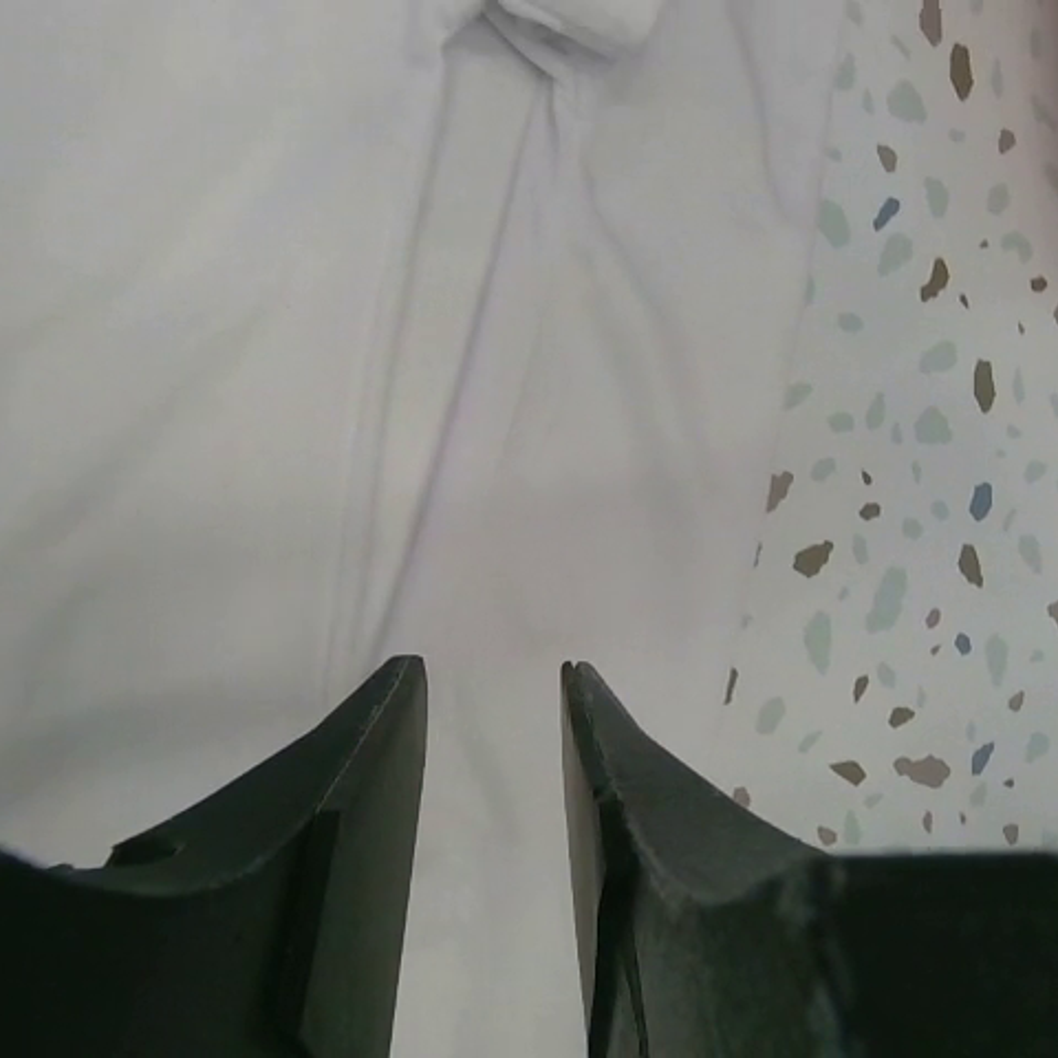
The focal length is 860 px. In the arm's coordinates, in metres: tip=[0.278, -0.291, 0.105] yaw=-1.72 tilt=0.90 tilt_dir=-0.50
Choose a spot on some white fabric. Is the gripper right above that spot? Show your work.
White fabric: at (336, 353)
Going straight down, the gripper lands at: (362, 620)
Gap right in the image ≈ -0.009 m
Gap up in the image ≈ 0.071 m
Image right, in the arm's axes = (cos(yaw), sin(yaw)) = (cos(-1.72), sin(-1.72)) = (-0.149, -0.989)
Image up, in the arm's axes = (-sin(yaw), cos(yaw)) = (0.989, -0.149)
Move = gap right × image right + gap up × image up = -0.009 × (-0.149, -0.989) + 0.071 × (0.989, -0.149) = (0.072, -0.002) m
Target = tip + move = (0.278, -0.291) + (0.072, -0.002) = (0.350, -0.293) m
Length of the move = √(0.072² + (-0.002)²) = 0.072 m
Lined up (within 0.02 m)? 0.072 ≥ 0.02, so no
